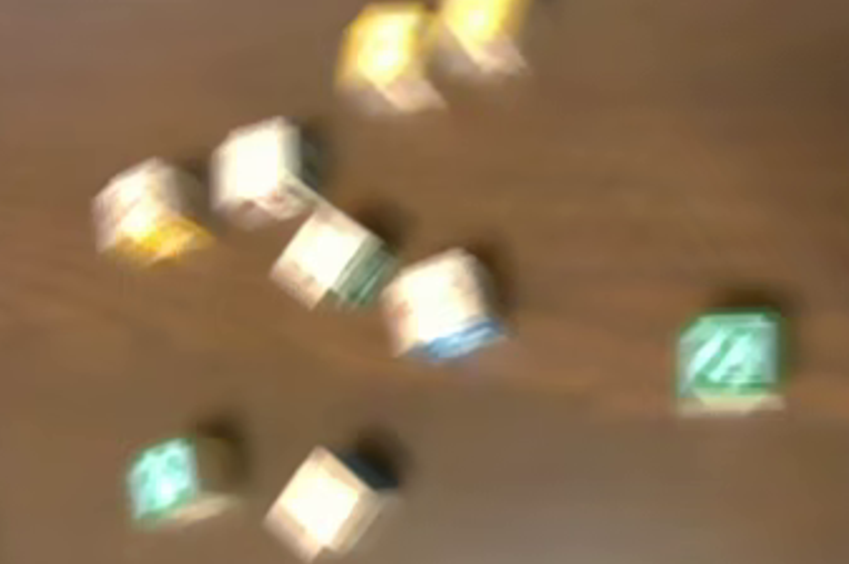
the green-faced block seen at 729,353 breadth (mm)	36
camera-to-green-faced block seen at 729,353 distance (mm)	292
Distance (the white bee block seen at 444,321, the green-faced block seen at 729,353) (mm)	112
